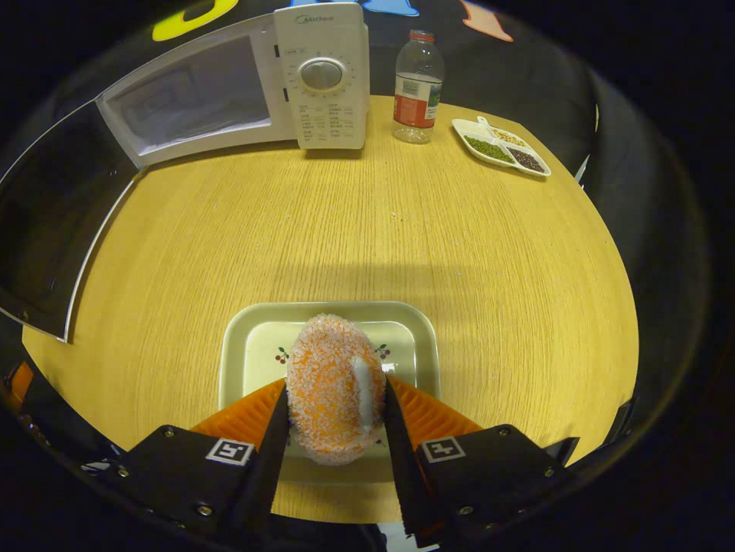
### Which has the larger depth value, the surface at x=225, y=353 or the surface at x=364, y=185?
surface at x=364, y=185

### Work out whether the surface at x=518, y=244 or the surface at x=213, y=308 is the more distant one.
surface at x=518, y=244

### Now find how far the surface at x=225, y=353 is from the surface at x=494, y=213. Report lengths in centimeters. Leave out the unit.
30.6

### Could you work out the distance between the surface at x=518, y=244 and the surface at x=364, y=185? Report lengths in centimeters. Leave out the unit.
18.5

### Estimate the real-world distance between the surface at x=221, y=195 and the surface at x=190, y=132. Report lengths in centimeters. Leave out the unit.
17.7

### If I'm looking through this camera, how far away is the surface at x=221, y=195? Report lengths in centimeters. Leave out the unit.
23.9

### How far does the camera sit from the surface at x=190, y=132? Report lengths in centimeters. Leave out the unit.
23.8

